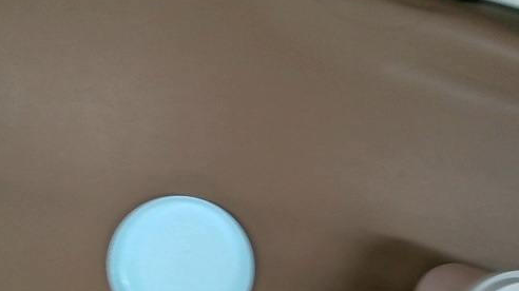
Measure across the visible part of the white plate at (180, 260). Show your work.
Actual span ≈ 19.0 cm
Edge pixels: (107, 266), (253, 266)
Span in pixels = 253 − 107 = 146 px
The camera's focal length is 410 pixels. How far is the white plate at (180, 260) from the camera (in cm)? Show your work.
Distance from the camera = focal length × actual span ÷ span in pixels = 410 × 19.0 ÷ 146 = 53.4 cm
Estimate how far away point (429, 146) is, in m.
0.52
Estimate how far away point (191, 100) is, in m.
0.53
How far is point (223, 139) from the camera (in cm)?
53.0
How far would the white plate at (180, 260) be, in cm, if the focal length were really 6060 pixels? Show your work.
Distance from the camera = focal length × actual span ÷ span in pixels = 6060 × 19.0 ÷ 146 = 788.6 cm
